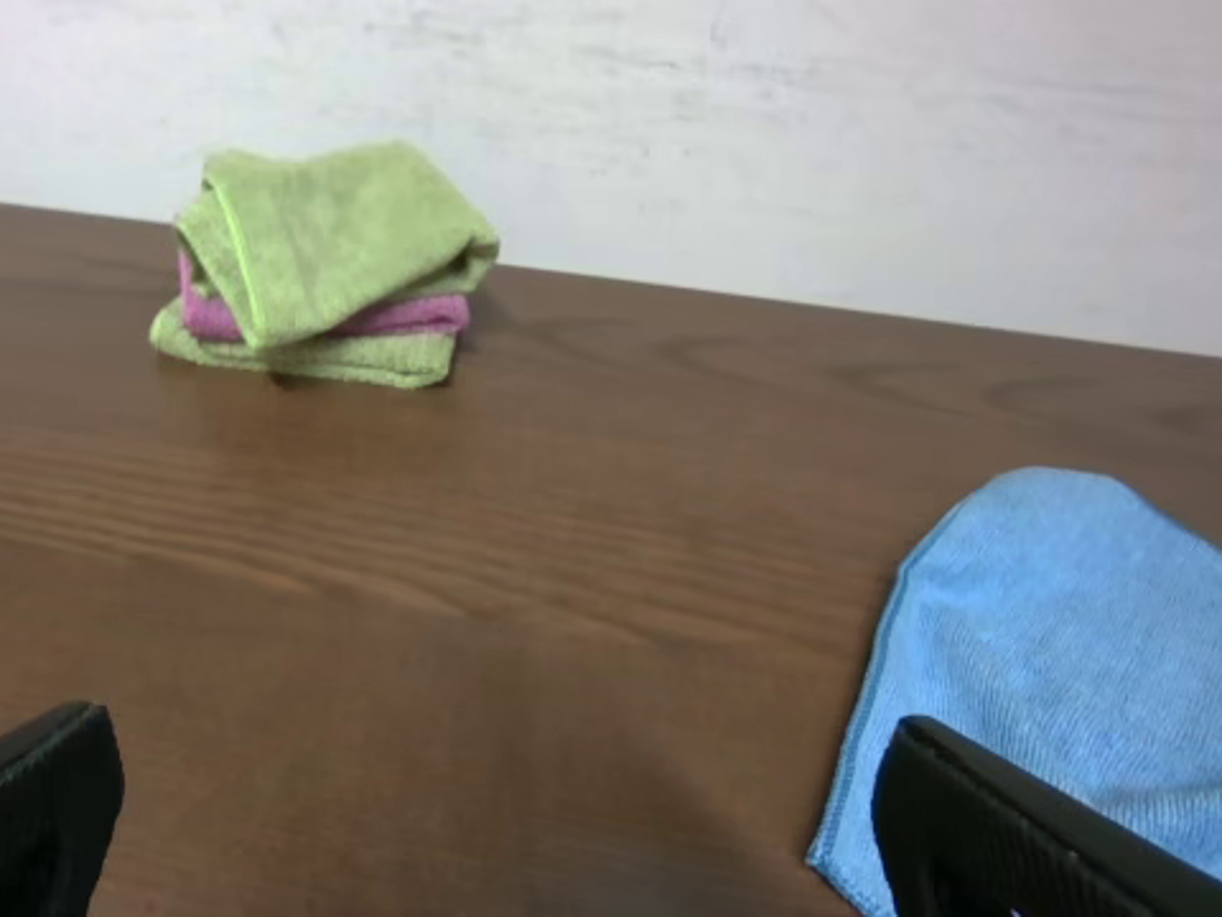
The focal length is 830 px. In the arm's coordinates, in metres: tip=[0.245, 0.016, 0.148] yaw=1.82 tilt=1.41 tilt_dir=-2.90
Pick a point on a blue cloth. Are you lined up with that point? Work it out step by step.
Blue cloth: at (1083, 635)
Where the gripper would land if lowered straight down: below the picture
Gap right in the picture ≈ 0.262 m
Gap up in the picture ≈ 0.184 m
Picture right, in the arm's axes = (cos(yaw), sin(yaw)) = (cos(1.82), sin(1.82)) = (-0.247, 0.969)
Picture up, in the arm's axes = (-sin(yaw), cos(yaw)) = (-0.969, -0.247)
Move = gap right × picture right + gap up × picture up = 0.262 × (-0.247, 0.969) + 0.184 × (-0.969, -0.247) = (-0.243, 0.208) m
Target = tip + move = (0.245, 0.016) + (-0.243, 0.208) = (0.002, 0.224) m
Length of the move = √((-0.243)² + 0.208²) = 0.320 m
Lined up (within 0.02 m)? 0.320 ≥ 0.02, so no
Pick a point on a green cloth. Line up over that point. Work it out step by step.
Green cloth: at (403, 360)
Where the gripper would land if lowered straight down: below the picture
Gap right in the picture ≈ -0.040 m
Gap up in the picture ≈ 0.348 m
Picture right, in the arm's axes = (cos(yaw), sin(yaw)) = (cos(1.82), sin(1.82)) = (-0.247, 0.969)
Picture up, in the arm's axes = (-sin(yaw), cos(yaw)) = (-0.969, -0.247)
Move = gap right × picture right + gap up × picture up = -0.040 × (-0.247, 0.969) + 0.348 × (-0.969, -0.247) = (-0.327, -0.125) m
Target = tip + move = (0.245, 0.016) + (-0.327, -0.125) = (-0.082, -0.109) m
Length of the move = √((-0.327)² + (-0.125)²) = 0.350 m
Lined up to begin with (within 0.02 m)? 0.350 ≥ 0.02, so no
